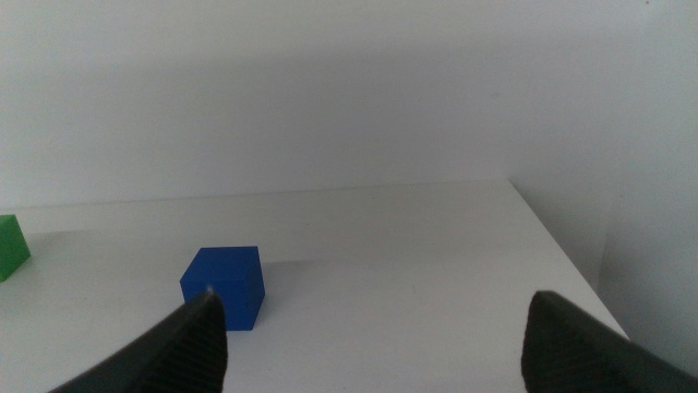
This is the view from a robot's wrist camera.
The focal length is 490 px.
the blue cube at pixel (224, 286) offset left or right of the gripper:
left: 11 centimetres
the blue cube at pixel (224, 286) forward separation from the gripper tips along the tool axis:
24 centimetres
